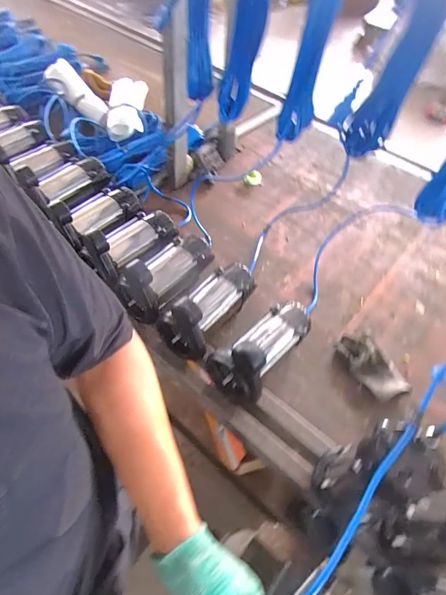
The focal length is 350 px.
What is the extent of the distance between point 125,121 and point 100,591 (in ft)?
3.67

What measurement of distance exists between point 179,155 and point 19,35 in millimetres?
1029

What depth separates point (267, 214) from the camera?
40.48 inches

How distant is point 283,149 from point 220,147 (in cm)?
21.4

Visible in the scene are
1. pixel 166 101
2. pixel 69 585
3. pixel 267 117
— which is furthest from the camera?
pixel 267 117

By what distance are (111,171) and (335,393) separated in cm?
79.9

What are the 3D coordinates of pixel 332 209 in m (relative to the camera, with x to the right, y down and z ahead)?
(0.330, -0.262, 1.090)

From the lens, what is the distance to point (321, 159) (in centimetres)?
119.8

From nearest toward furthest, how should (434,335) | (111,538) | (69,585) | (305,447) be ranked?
(69,585)
(111,538)
(305,447)
(434,335)

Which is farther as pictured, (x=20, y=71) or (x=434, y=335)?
(x=20, y=71)

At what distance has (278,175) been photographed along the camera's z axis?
115.6 centimetres

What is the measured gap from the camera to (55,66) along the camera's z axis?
1160 millimetres

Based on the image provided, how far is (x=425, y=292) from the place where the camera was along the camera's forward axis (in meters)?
0.91

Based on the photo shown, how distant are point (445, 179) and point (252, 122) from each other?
867 mm

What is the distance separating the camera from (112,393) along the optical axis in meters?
0.39

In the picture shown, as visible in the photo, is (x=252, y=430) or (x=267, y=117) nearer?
(x=252, y=430)

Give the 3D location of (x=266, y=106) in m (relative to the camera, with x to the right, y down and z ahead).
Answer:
(0.166, -0.749, 1.420)

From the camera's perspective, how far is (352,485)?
570mm

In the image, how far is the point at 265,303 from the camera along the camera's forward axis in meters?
0.89

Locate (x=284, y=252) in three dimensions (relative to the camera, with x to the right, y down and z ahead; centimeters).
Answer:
(16.9, -12.4, 99.3)

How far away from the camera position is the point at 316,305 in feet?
2.88

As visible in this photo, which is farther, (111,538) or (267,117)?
(267,117)

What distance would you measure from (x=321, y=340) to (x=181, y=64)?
0.70 m
